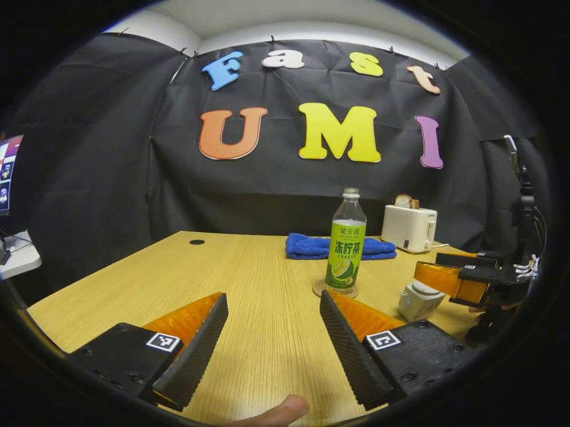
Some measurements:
Prompt: the depth at the spot at (275, 110)?
Response: It's about 69.2 cm away.

Prompt: the depth at the spot at (327, 171)?
Response: It's about 69.7 cm away.

Prompt: the depth at the spot at (267, 192)?
Response: It's about 70.1 cm away.

Prompt: the depth at the spot at (276, 351)?
Response: It's about 16.2 cm away.

Prompt: the depth at the spot at (338, 253)?
Response: It's about 30.0 cm away.

Prompt: the depth at the spot at (233, 319)?
Response: It's about 22.0 cm away.

